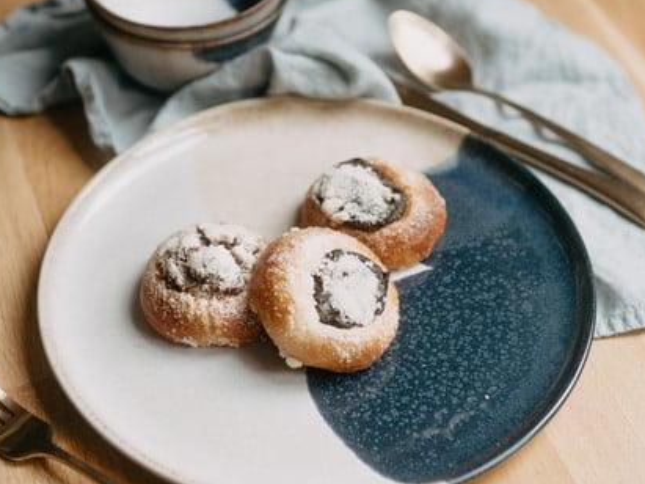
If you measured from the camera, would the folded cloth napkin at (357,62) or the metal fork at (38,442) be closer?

The metal fork

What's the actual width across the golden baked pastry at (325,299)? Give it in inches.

2.7 inches

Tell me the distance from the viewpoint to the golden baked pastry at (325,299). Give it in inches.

30.7 inches

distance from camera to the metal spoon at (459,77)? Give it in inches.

37.1 inches

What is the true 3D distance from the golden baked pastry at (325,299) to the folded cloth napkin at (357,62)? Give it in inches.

7.0 inches

